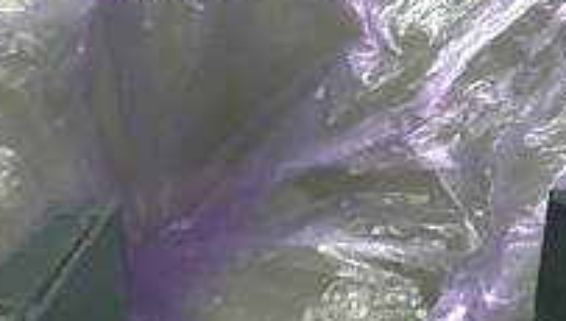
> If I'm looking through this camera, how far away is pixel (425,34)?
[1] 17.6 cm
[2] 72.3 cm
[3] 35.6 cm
1
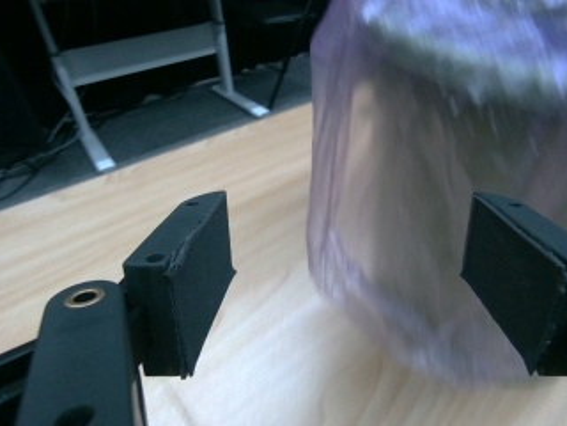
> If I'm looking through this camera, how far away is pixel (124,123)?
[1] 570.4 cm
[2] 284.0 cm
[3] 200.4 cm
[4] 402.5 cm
3
